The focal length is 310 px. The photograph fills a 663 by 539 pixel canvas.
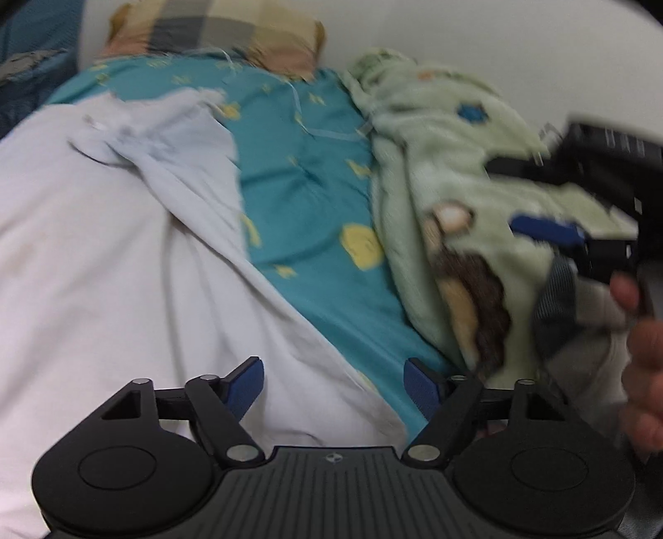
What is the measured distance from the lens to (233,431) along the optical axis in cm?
7.0

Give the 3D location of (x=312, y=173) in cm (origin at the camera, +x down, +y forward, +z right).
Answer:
(-17.1, 43.3, -3.2)

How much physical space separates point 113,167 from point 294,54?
0.82m

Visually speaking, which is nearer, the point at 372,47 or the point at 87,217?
the point at 87,217

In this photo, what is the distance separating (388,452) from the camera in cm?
6.2

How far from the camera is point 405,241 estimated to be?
0.31 meters

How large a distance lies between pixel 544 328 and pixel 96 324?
0.34 meters

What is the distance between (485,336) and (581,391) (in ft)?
0.36

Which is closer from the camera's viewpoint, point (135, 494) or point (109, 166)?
point (135, 494)

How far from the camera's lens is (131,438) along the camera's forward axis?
0.06m

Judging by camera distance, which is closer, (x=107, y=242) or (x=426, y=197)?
(x=107, y=242)

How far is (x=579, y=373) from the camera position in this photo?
0.645 feet

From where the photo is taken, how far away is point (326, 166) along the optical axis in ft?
1.55

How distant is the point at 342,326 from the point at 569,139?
0.22 m

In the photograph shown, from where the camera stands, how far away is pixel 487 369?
0.23 metres

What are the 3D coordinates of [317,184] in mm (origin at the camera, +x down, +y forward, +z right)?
(-153, 432, -25)

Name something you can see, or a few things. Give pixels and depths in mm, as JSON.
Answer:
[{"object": "white short-sleeved cotton shirt", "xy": [104, 249], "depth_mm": 199}]

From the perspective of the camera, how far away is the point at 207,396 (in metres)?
0.08
